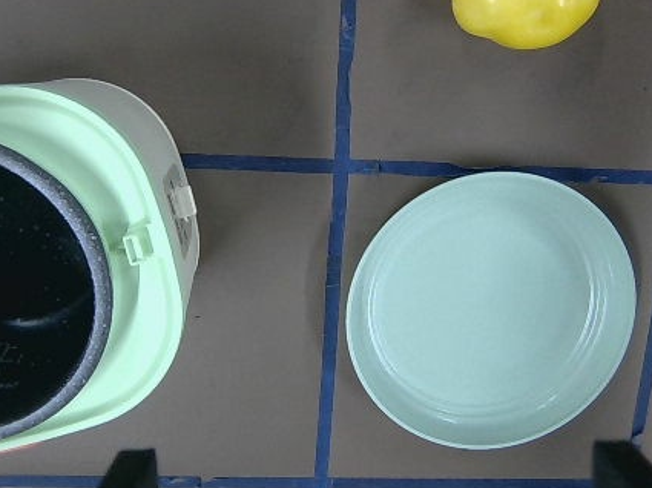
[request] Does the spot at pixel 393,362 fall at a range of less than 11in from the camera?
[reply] Nope.
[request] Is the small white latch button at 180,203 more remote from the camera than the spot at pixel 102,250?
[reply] Yep.
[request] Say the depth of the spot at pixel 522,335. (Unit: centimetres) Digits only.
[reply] 51.2
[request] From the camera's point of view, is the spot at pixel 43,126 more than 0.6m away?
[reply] Nope.
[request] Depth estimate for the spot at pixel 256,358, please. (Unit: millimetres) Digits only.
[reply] 511
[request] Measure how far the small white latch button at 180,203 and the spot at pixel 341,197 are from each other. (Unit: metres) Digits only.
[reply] 0.145
